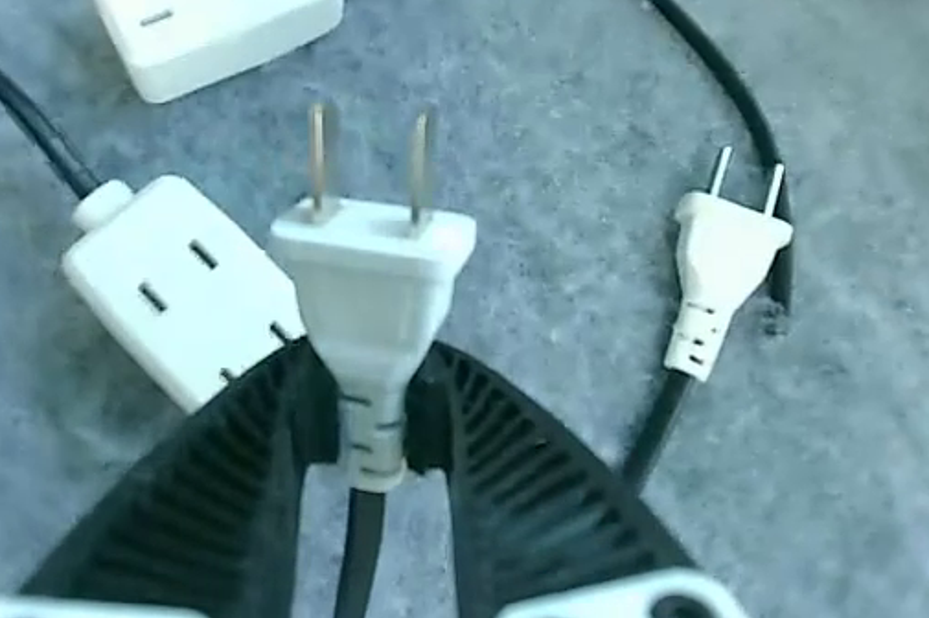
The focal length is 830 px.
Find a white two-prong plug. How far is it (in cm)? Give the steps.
Location: (731, 241)
Endpoints: (679, 239), (757, 286)
Apparent size = √((757 − 679)² + (286 − 239)²) = 91 px
True size ≈ 1.9 cm
Depth = focal length × true size / apparent size = 830 × 1.9 / 91 = 17.3 cm
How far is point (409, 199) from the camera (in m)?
0.19
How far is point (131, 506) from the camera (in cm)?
8.7
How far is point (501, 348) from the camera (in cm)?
17.9
